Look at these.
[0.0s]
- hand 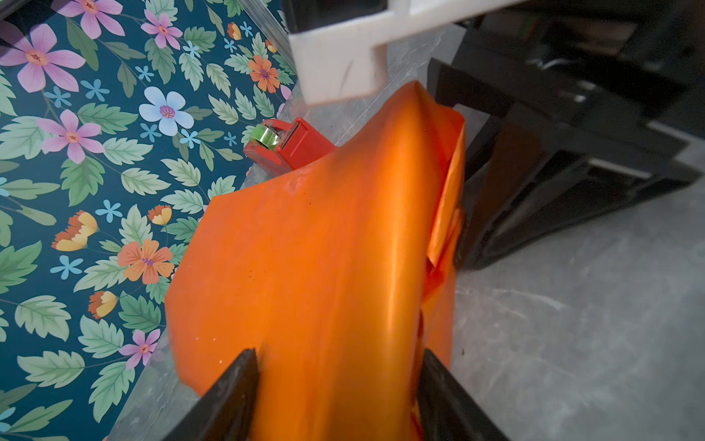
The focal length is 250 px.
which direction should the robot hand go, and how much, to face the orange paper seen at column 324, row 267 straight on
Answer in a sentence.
Aligning the claw with the orange paper seen at column 324, row 267 in the gripper's frame takes 0.2 inches left and 1.2 inches up.
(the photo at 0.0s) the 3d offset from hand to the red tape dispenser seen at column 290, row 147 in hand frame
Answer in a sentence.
Using the gripper's own axes, the move from the fingertips to the red tape dispenser seen at column 290, row 147 is 1.9 inches left, 1.5 inches up and 8.3 inches forward.
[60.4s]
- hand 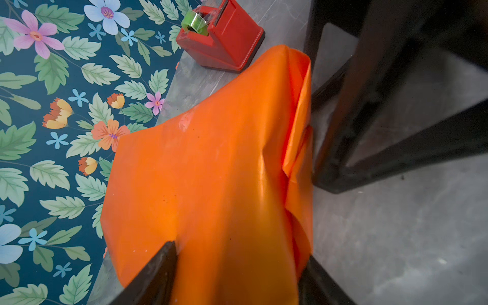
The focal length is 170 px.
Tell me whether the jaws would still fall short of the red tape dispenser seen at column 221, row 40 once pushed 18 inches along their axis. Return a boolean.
false
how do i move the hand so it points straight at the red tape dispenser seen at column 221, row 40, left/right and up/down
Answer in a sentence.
To line the gripper up with the red tape dispenser seen at column 221, row 40, it should move 0.5 inches left and 4.4 inches up.
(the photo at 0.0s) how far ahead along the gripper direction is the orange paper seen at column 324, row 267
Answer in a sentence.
The approach depth from the fingertips to the orange paper seen at column 324, row 267 is about 0.7 inches.
